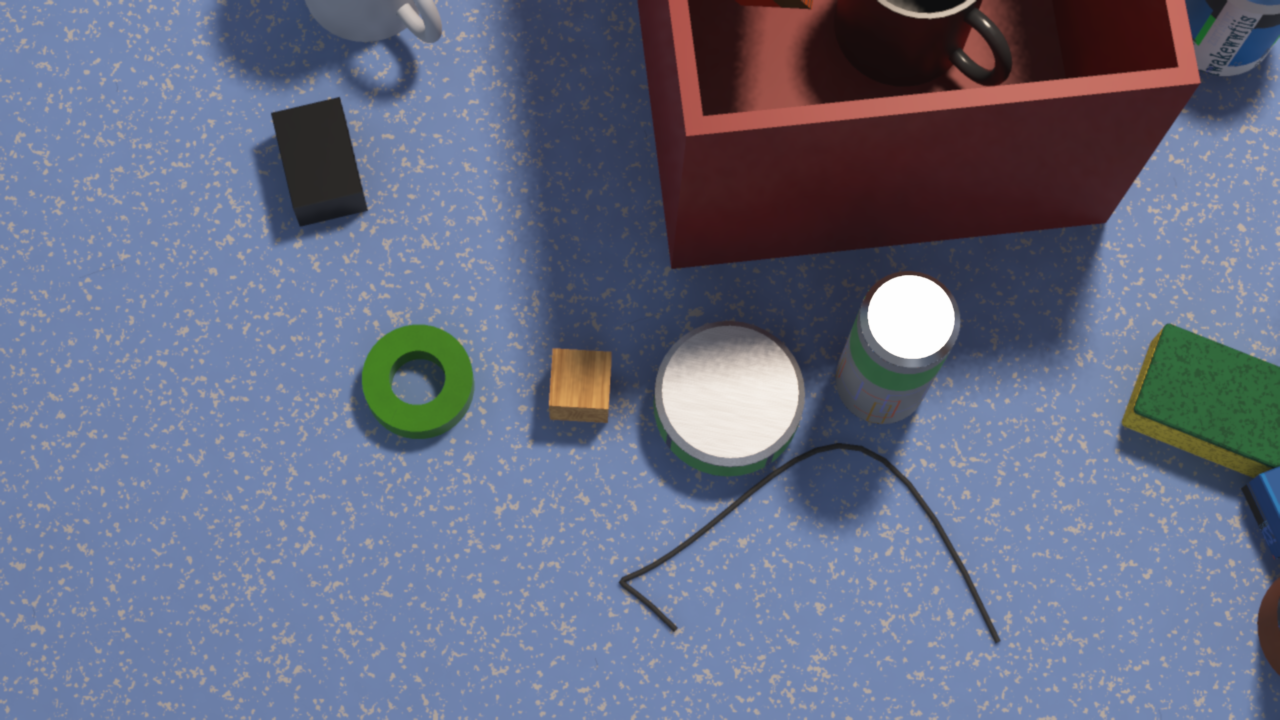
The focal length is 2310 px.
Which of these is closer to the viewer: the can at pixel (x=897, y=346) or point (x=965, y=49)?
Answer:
can at pixel (x=897, y=346)
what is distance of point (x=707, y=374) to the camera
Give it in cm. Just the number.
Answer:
130
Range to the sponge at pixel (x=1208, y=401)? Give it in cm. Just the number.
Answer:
130
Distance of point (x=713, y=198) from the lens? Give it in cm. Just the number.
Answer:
124
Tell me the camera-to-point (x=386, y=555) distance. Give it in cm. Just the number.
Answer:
131
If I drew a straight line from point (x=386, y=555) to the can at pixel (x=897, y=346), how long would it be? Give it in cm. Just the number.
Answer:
32
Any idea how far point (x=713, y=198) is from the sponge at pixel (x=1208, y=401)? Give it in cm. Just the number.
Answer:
31
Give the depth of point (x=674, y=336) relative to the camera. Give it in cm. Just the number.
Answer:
135
